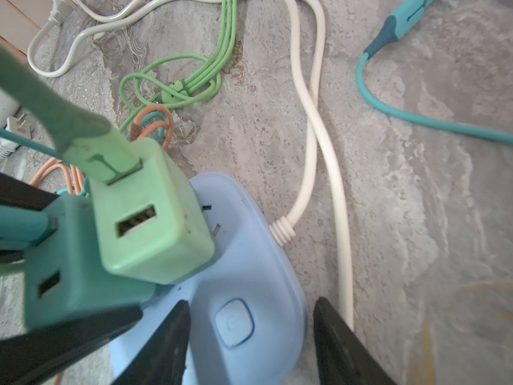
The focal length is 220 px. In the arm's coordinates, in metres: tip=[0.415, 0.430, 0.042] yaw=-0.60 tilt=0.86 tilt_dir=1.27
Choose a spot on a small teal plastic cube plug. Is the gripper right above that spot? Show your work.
Small teal plastic cube plug: at (88, 300)
Spot straight below the gripper: (245, 310)
Gap right in the image ~ -0.035 m
Gap up in the image ~ 0.007 m
Image right, in the arm's axes = (cos(yaw), sin(yaw)) = (cos(-0.60), sin(-0.60)) = (0.825, -0.565)
Image up, in the arm's axes = (-sin(yaw), cos(yaw)) = (0.565, 0.825)
Move = gap right * image right + gap up * image up = -0.035 * (0.825, -0.565) + 0.007 * (0.565, 0.825) = (-0.025, 0.026) m
Target = tip + move = (0.415, 0.430) + (-0.025, 0.026) = (0.390, 0.456) m
Distance to move = sqrt((-0.025)**2 + 0.026**2) = 0.036 m
Lined up (within 0.02 m)? 0.036 >= 0.02, so no
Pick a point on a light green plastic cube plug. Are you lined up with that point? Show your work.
Light green plastic cube plug: at (154, 226)
Spot straight below the gripper: (245, 310)
Gap right in the image ~ -0.009 m
Gap up in the image ~ 0.026 m
Image right, in the arm's axes = (cos(yaw), sin(yaw)) = (cos(-0.60), sin(-0.60)) = (0.825, -0.565)
Image up, in the arm's axes = (-sin(yaw), cos(yaw)) = (0.565, 0.825)
Move = gap right * image right + gap up * image up = -0.009 * (0.825, -0.565) + 0.026 * (0.565, 0.825) = (0.007, 0.027) m
Target = tip + move = (0.415, 0.430) + (0.007, 0.027) = (0.422, 0.457) m
Distance to move = sqrt(0.007**2 + 0.027**2) = 0.028 m
Lined up (within 0.02 m)? 0.028 >= 0.02, so no
